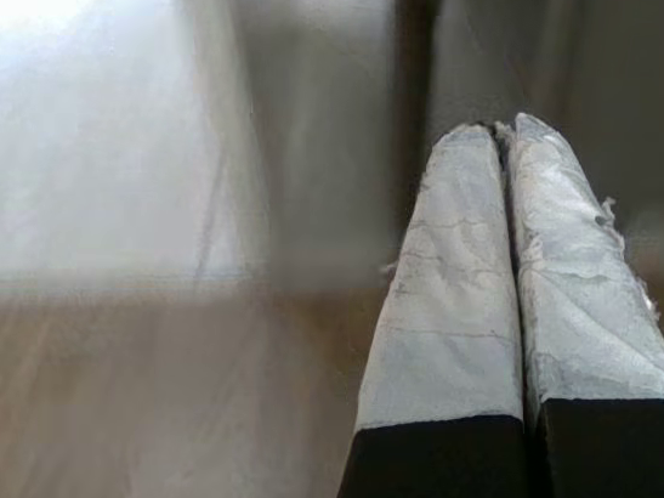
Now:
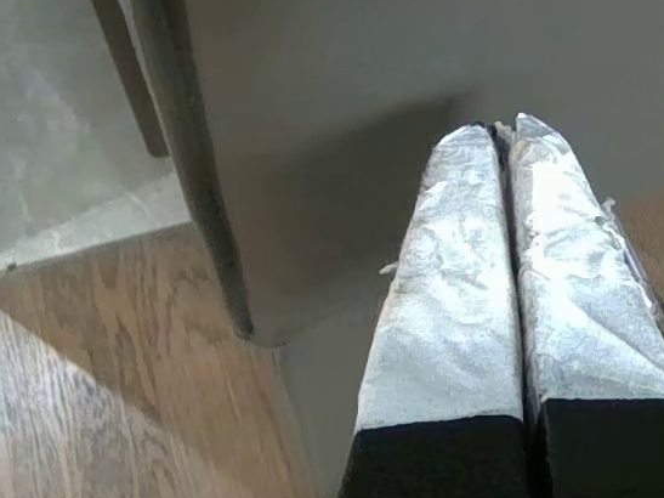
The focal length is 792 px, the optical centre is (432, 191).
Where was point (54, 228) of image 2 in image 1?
[346, 242]
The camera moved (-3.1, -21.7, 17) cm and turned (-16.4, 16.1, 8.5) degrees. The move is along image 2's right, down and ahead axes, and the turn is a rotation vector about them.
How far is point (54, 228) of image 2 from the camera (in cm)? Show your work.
Match in image 1: (346, 242)
Lens distortion: small
Without the rotation = (346, 242) rotated by (16.4, -16.1, -8.5) degrees = (94, 38)
Disparity in y = 38 − 228 = -190 px
Pixels from centre = 38 − 191 = -153 px
Depth = (focal length × move down − pixels from centre × move ahead) ÷ disparity = (792 × (-21.7) − (-153) × 17) ÷ (-190) = (-17186.4 − (-2601)) ÷ (-190) = -14585.4 ÷ (-190) = 76.8 cm
